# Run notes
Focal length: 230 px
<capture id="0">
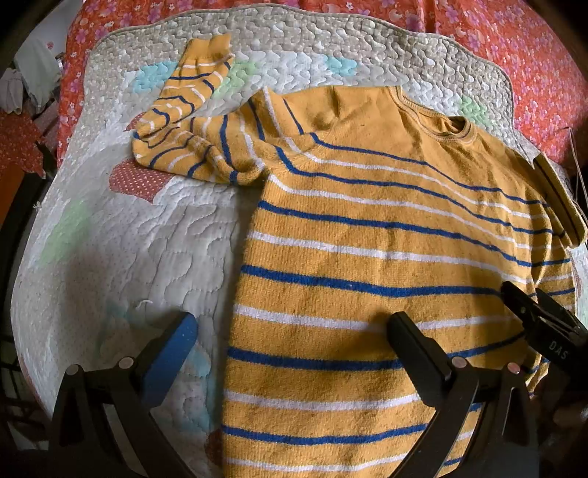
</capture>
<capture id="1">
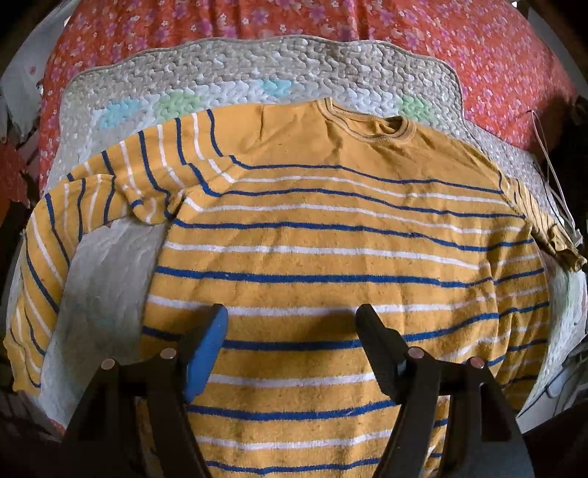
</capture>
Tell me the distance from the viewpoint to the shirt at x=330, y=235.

6.1 in.

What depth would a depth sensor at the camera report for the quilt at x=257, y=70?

11.0 in.

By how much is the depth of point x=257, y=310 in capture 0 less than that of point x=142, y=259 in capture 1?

1.7 in.

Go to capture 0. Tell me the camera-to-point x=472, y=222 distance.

5.8 in.

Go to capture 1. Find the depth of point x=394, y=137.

10.6 in.

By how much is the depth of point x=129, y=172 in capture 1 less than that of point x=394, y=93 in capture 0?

2.0 in.

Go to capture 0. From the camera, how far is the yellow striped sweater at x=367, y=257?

4.6 in.

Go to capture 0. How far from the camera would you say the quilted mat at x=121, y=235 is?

5.4 in.

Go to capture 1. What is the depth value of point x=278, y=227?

6.1 in.

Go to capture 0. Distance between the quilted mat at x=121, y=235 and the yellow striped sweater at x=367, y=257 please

6.8 in.

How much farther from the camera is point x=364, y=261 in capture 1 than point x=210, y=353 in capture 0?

1.7 in.

